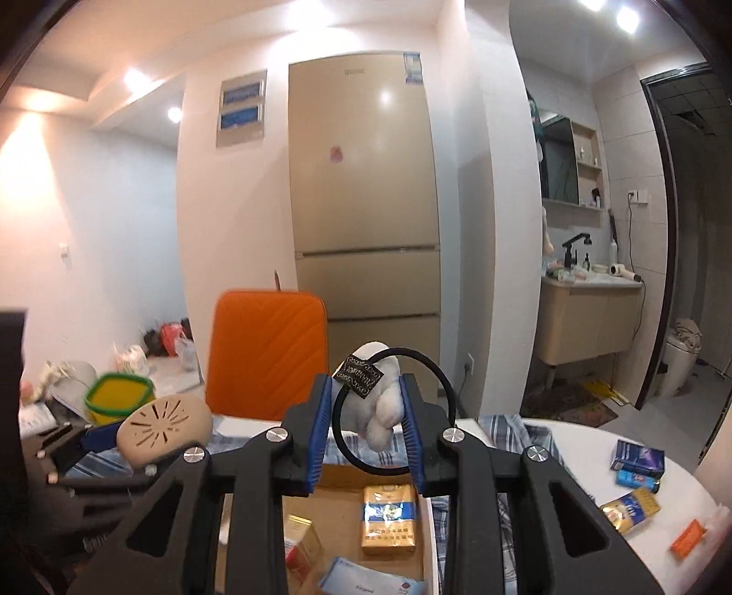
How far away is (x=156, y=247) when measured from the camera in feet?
7.98

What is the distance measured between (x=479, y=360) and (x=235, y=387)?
3.515ft

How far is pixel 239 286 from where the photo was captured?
5.028ft

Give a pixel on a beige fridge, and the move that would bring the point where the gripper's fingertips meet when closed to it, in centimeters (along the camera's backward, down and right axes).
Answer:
(363,197), offset (-78.5, -42.0, -0.8)

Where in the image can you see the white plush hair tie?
(382, 407)

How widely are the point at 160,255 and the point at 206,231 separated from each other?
1739 mm

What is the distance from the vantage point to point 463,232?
138.7cm

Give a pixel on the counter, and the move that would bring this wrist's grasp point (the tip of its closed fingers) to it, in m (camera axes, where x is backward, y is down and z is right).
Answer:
(590, 439), offset (-0.166, 0.166, 0.347)

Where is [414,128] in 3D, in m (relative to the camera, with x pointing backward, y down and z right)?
(-0.844, -0.644, 0.174)

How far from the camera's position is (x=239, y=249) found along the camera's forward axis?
1474mm

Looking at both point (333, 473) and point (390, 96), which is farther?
point (390, 96)

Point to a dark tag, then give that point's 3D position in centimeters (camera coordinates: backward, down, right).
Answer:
[359,377], at (-11.5, 2.9, -0.3)

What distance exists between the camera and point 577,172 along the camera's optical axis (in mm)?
1222

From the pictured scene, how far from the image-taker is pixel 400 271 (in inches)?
38.56

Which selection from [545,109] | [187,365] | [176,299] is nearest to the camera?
[545,109]

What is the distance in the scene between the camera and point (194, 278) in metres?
1.52

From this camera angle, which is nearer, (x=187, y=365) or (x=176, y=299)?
(x=187, y=365)

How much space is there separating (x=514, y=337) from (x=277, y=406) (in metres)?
1.01

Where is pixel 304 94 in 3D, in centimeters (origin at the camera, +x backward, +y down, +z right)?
(-80.6, -79.8, -22.7)

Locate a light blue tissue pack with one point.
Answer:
[366,581]

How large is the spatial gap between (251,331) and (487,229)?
0.99 meters

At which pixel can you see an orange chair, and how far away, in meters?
(267, 354), 0.609 meters

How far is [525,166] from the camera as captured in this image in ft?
3.03
